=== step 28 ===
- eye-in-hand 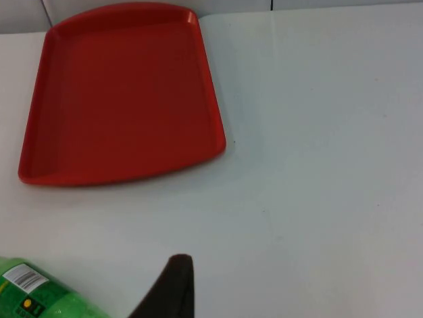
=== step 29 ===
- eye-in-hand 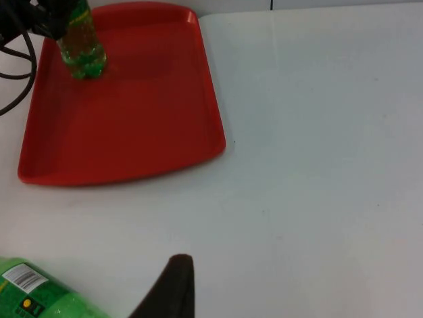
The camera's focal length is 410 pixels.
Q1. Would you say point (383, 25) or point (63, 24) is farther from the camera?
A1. point (383, 25)

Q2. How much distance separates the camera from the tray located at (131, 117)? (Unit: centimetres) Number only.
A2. 56.9

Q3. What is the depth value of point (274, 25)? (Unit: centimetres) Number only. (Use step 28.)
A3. 69.8

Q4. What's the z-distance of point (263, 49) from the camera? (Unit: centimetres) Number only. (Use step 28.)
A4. 65.6

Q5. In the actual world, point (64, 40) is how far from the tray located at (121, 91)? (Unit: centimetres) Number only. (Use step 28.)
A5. 17.8

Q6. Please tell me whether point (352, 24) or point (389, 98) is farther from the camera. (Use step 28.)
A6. point (352, 24)

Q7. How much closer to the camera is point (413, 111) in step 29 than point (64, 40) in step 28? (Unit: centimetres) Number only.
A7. 16.1

